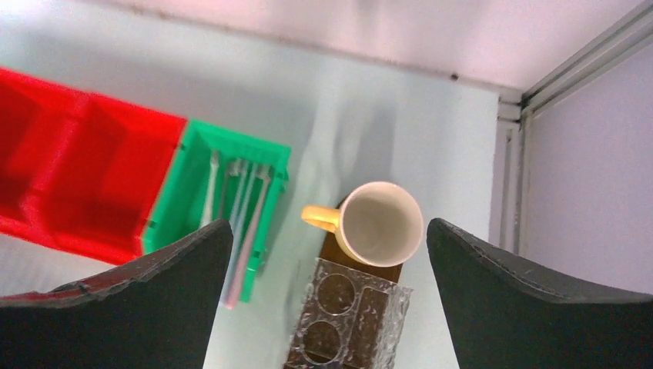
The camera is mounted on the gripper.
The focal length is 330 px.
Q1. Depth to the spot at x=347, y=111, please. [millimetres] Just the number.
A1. 477

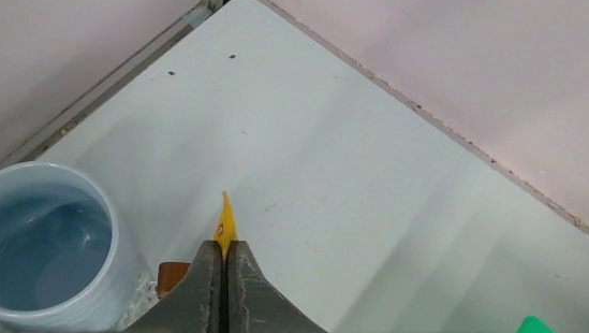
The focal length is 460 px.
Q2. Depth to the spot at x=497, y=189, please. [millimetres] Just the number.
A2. 438

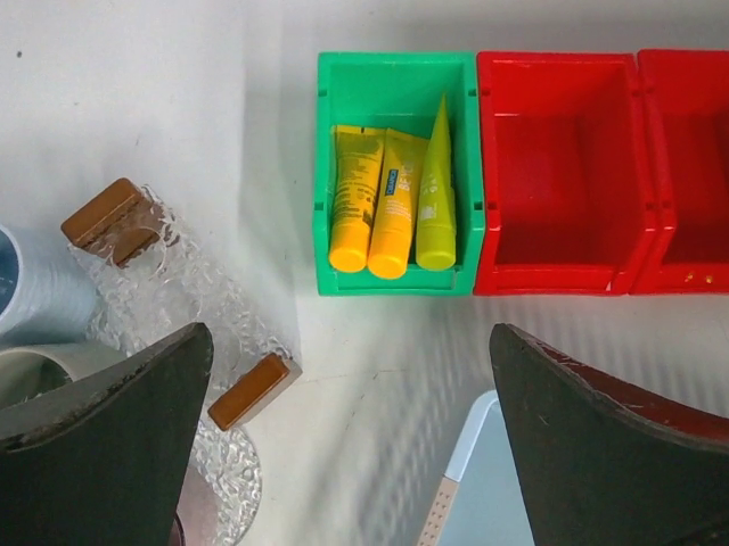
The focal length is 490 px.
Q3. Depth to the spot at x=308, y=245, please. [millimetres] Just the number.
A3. 423

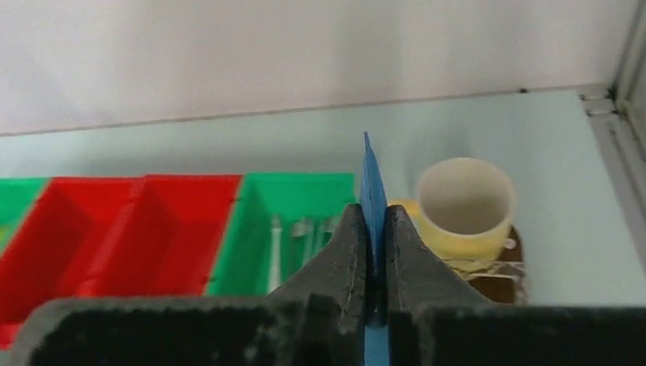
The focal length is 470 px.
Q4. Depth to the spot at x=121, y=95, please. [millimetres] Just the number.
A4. 716

